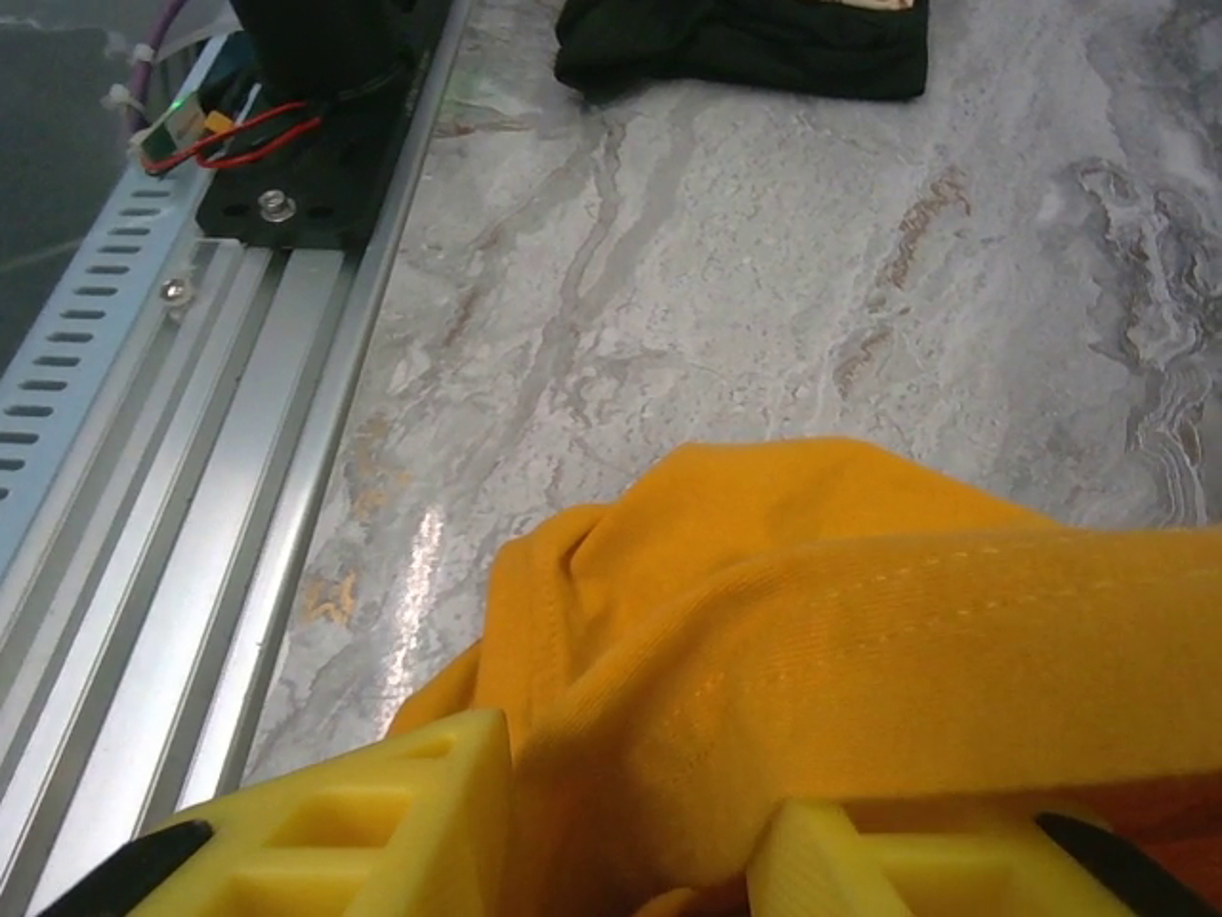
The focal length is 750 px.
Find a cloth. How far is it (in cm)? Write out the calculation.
Position in the image: (825, 48)
Edges: (560, 49), (927, 49)
Size in pixels = 927 - 560 = 367 px
Actual size ~ 15.5 cm
Distance = focal length * actual size / size in pixels = 750 * 15.5 / 367 = 31.7 cm
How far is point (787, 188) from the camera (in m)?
0.298
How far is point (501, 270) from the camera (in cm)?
28.3
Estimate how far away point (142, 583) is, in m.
0.228
